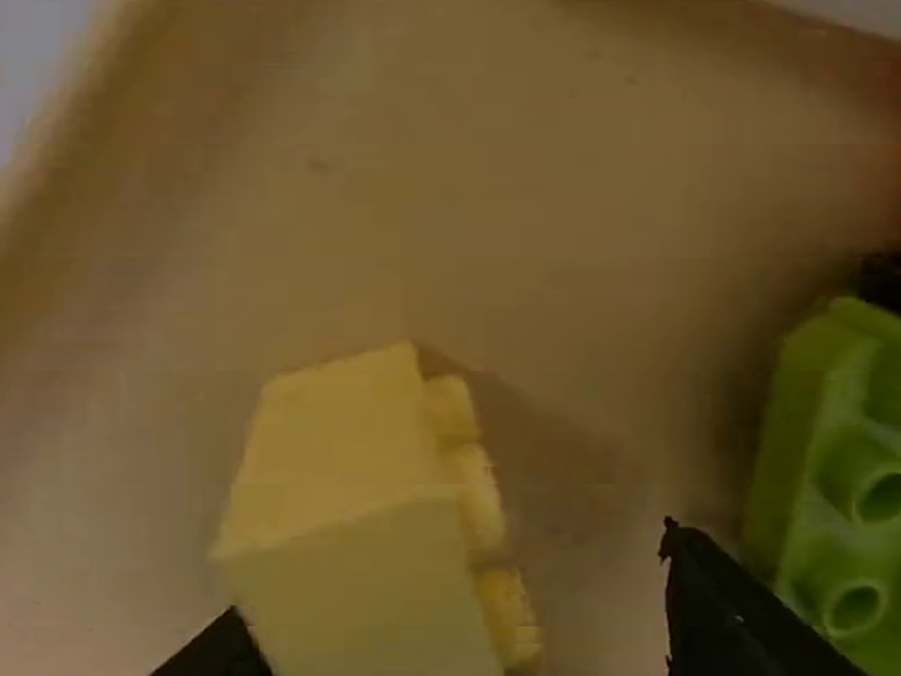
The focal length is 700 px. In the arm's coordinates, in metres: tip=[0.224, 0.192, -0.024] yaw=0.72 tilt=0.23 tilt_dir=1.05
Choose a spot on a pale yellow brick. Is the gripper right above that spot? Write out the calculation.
Pale yellow brick: pixel (355, 476)
Spot straight below the gripper: (495, 544)
Error right in the picture ≈ -0.018 m
Error up in the picture ≈ 0.033 m
Picture right, in the arm's axes = (cos(yaw), sin(yaw)) = (cos(0.72), sin(0.72)) = (0.752, 0.659)
Picture up, in the arm's axes = (-sin(yaw), cos(yaw)) = (-0.659, 0.752)
Move = error right × picture right + error up × picture up = -0.018 × (0.752, 0.659) + 0.033 × (-0.659, 0.752) = (-0.035, 0.013) m
Target = tip + move = (0.224, 0.192) + (-0.035, 0.013) = (0.189, 0.205) m
Distance to move = √((-0.035)² + 0.013²) = 0.037 m
Lined up (within 0.02 m)? 0.037 ≥ 0.02, so no
